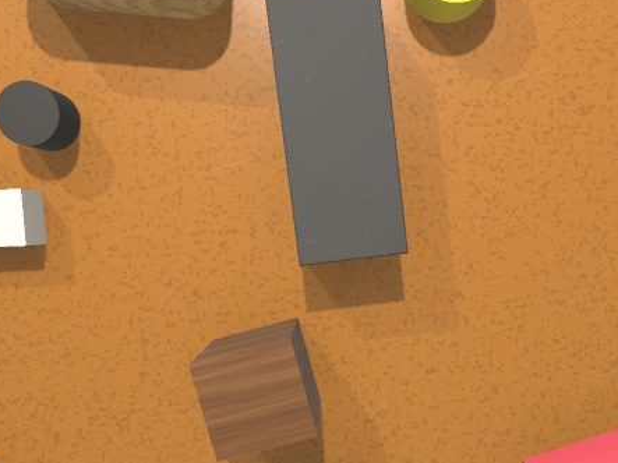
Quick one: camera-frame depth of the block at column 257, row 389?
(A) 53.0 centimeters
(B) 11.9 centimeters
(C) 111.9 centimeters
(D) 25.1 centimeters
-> (D)
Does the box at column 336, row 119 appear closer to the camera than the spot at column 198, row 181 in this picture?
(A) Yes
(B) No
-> (A)
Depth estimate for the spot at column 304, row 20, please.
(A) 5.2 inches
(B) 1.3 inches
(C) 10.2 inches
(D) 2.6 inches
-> (C)
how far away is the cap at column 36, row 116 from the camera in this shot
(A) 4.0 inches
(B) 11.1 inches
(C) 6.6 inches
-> (B)
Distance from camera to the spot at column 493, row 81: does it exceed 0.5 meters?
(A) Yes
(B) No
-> (B)
